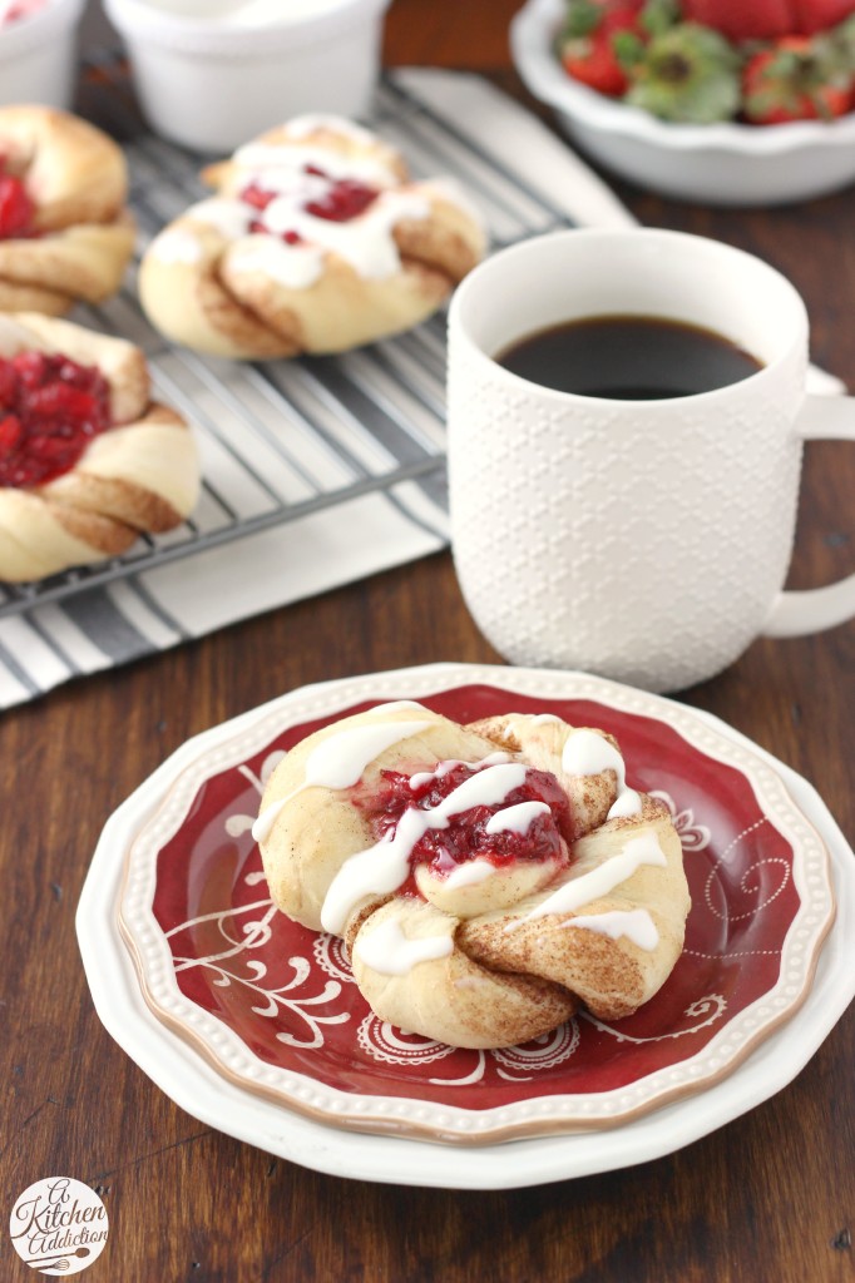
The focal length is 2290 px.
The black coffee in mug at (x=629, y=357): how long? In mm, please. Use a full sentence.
Lengthwise, the black coffee in mug at (x=629, y=357) comes in at around 70 millimetres.

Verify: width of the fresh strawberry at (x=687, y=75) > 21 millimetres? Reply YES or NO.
YES.

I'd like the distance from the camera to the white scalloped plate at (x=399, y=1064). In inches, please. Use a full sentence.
The white scalloped plate at (x=399, y=1064) sits 19.4 inches from the camera.

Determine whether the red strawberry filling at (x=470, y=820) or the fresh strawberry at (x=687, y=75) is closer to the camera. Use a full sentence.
In the comparison between the red strawberry filling at (x=470, y=820) and the fresh strawberry at (x=687, y=75), the closer to the camera is the red strawberry filling.

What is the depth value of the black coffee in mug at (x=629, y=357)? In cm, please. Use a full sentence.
In this image, the depth of the black coffee in mug at (x=629, y=357) is roughly 60.3 centimetres.

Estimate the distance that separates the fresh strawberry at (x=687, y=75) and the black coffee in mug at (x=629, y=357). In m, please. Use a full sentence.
The 3D distance between the fresh strawberry at (x=687, y=75) and the black coffee in mug at (x=629, y=357) comes to 0.240 metres.

